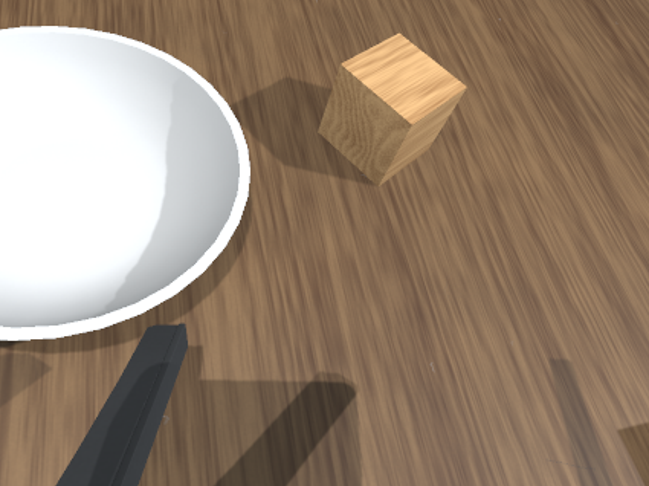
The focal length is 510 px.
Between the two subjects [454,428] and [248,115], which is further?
[248,115]

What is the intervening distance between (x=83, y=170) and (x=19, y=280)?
0.133 ft

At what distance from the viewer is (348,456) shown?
5.33 inches

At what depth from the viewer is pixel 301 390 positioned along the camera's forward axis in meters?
0.141

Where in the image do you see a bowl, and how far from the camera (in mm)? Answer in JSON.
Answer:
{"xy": [63, 181], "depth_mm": 152}

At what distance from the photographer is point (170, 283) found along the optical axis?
12.4 cm

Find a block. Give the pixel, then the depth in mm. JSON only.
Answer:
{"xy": [388, 107], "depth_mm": 164}

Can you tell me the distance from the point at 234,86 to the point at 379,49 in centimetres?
5.7

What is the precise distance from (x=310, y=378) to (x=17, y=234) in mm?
92

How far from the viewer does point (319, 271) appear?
0.163 m

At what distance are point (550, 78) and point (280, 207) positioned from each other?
0.525ft

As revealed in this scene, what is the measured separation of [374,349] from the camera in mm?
154

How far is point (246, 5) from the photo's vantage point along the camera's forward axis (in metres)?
0.224

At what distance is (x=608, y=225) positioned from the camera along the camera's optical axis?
20.7cm

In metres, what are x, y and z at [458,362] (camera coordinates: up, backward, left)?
(-0.037, -0.158, -0.041)

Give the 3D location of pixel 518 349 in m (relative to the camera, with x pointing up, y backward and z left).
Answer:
(-0.034, -0.166, -0.062)

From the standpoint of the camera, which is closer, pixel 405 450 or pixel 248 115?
pixel 405 450

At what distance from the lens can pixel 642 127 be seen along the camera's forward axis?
24.7 cm
